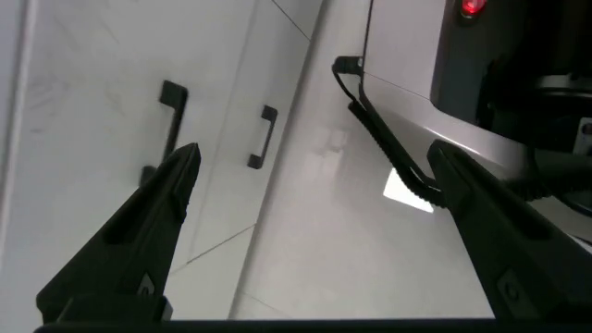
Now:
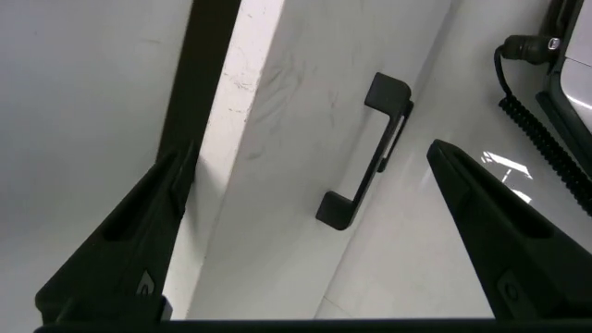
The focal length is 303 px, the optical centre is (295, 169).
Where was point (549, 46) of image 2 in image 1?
[359, 64]
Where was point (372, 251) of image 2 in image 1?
[278, 243]
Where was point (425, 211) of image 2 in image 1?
[315, 201]
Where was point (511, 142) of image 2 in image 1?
[368, 137]
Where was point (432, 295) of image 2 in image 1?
[331, 272]
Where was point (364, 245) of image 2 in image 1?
[271, 239]
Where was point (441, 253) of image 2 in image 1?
[332, 235]
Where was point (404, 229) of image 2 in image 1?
[301, 220]
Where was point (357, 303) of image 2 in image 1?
[273, 293]
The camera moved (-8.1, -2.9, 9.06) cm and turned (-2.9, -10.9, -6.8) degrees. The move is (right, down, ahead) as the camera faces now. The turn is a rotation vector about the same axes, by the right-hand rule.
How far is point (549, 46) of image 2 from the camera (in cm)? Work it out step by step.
In image 1: (359, 64)
Lens distortion: small
Corrected for the turn = (359, 64) rotated by (2.9, 10.9, 6.8) degrees = (439, 52)
Shift in x = 439 - 549 = -110 px
Pixels from centre = 439 - 295 = 144 px
Depth = (focal length * move right - pixels from centre * move ahead) / shift = (303 * (-8.1) - 144 * 9.06) / (-110) = (-2454.3 - 1304.64) / (-110) = -3758.94 / (-110) = 34.2 cm
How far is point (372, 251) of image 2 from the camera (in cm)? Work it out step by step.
In image 1: (278, 243)
Lens distortion: small
Corrected for the turn = (278, 243) rotated by (2.9, 10.9, 6.8) degrees = (328, 228)
Shift in x = 328 - 372 = -44 px
Pixels from centre = 328 - 295 = 33 px
Depth = (focal length * move right - pixels from centre * move ahead) / shift = (303 * (-8.1) - 33 * 9.06) / (-44) = (-2454.3 - 298.98) / (-44) = -2753.28 / (-44) = 62.6 cm
